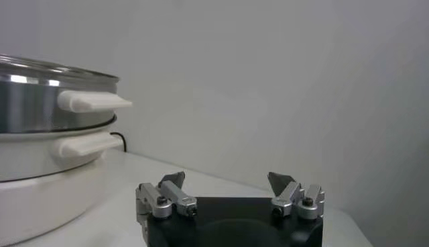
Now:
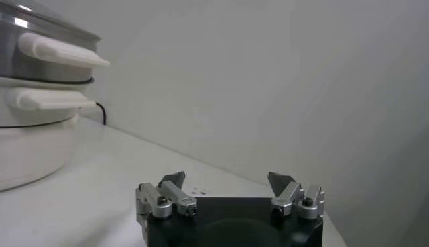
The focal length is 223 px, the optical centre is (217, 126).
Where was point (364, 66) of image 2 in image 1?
[371, 71]
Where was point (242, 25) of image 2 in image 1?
[247, 45]
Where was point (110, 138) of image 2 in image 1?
[133, 165]
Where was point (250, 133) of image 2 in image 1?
[265, 146]
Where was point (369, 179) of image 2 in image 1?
[390, 181]
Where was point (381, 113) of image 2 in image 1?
[393, 114]
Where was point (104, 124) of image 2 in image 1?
[125, 151]
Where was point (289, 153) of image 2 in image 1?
[306, 162]
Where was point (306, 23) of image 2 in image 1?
[308, 36]
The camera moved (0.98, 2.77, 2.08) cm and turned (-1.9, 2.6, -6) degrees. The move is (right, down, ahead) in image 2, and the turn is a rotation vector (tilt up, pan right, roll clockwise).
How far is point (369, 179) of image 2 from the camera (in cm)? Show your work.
In image 1: (390, 181)
Lens distortion: small
Corrected for the turn = (390, 181) rotated by (1.9, -2.6, 6) degrees = (367, 188)
Shift in y = 188 - 179 = 9 px, too small to triangulate
Estimated depth ≈ 51.3 cm
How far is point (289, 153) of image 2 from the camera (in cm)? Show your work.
In image 1: (306, 162)
Lens distortion: small
Corrected for the turn = (306, 162) rotated by (1.9, -2.6, 6) degrees = (290, 162)
Shift in y = 162 - 153 = 9 px, too small to triangulate
Estimated depth ≈ 53.8 cm
